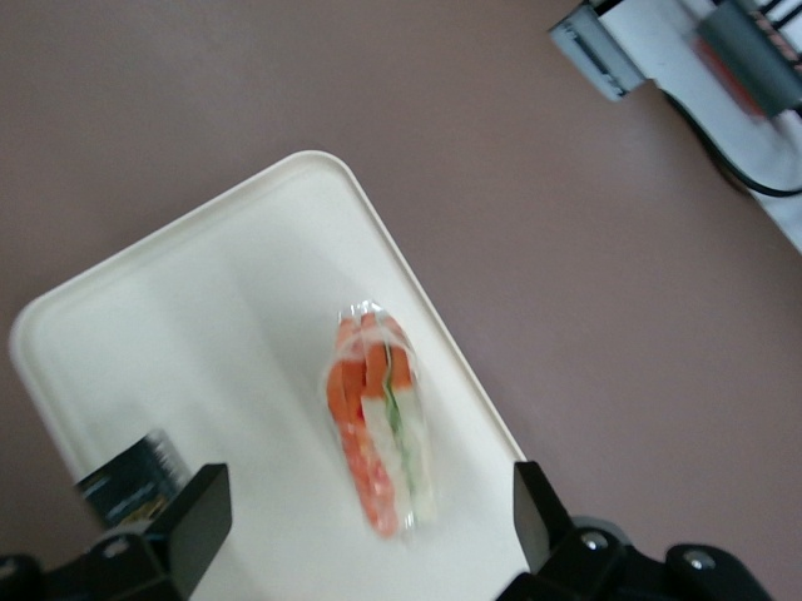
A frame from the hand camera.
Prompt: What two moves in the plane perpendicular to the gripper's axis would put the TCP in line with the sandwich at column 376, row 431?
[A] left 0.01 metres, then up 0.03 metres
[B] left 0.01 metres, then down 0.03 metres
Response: B

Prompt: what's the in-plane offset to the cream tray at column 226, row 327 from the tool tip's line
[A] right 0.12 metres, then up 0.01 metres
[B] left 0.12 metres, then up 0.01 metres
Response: B

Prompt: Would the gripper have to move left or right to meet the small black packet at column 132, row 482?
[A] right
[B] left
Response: B

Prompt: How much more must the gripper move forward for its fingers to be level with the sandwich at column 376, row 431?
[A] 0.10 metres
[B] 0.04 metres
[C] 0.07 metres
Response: A

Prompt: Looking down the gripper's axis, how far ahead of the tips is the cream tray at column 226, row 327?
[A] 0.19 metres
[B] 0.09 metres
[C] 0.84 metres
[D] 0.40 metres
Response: A

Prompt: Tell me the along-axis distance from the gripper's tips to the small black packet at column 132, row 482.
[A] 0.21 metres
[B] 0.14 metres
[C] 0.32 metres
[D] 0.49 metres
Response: B

